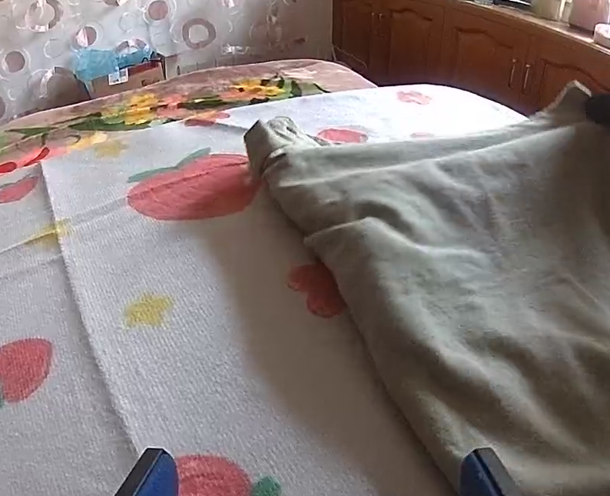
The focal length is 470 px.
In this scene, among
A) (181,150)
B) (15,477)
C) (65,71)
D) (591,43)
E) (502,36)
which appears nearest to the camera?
(15,477)

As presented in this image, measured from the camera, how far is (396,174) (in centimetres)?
22.7

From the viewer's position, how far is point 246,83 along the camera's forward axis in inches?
48.64

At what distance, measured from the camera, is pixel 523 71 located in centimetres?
132.0

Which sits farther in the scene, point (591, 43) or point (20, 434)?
point (591, 43)

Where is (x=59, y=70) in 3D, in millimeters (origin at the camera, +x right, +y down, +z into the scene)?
(-950, -745, 1621)

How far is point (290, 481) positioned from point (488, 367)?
0.078 m

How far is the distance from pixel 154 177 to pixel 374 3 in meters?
1.851

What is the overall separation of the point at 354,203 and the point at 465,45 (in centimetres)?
155.0

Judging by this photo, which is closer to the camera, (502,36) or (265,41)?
(502,36)

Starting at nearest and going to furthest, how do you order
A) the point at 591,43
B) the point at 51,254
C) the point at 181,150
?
1. the point at 51,254
2. the point at 181,150
3. the point at 591,43

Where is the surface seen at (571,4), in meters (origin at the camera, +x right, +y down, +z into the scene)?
(0.883, -0.895, 1.310)

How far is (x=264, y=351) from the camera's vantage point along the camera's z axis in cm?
16.8

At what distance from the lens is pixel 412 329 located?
161 mm

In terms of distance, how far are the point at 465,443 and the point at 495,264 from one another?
0.090m

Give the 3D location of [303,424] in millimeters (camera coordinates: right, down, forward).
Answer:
(-1, 55, 143)

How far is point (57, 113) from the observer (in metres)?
1.142

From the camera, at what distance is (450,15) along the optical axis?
1.494 m

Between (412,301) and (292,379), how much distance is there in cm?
5.2

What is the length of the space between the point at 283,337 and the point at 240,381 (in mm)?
25

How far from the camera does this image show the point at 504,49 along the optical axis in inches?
53.45

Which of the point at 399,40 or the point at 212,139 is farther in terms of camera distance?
the point at 399,40

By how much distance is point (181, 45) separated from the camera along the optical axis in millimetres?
1812
